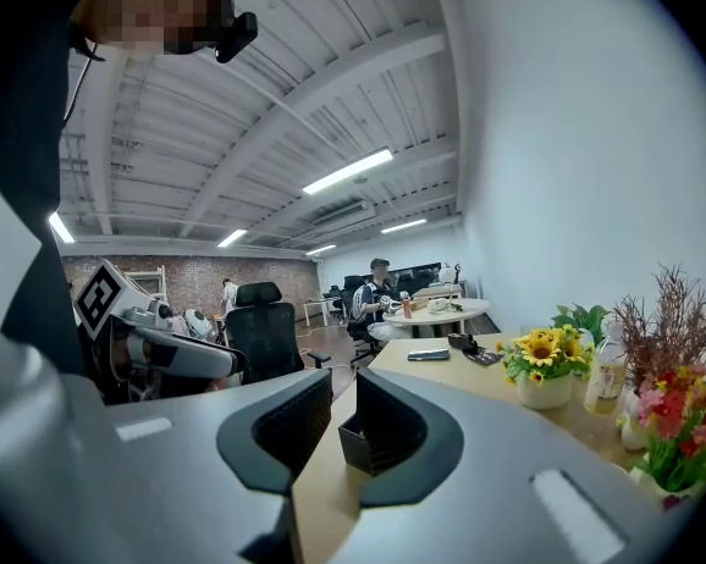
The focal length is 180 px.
Question: At which pixel can you see any box, and how far away, in feet?
Answer: 353,443, 0.8 ft

Question: Identify whichever of pixel 292,261 and pixel 403,296 lies farther from the camera.
Answer: Pixel 292,261

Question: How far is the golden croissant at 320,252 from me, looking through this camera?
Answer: No golden croissant in view

Question: Which is farther away in this picture, pixel 316,315 or pixel 491,134?
Answer: Pixel 316,315

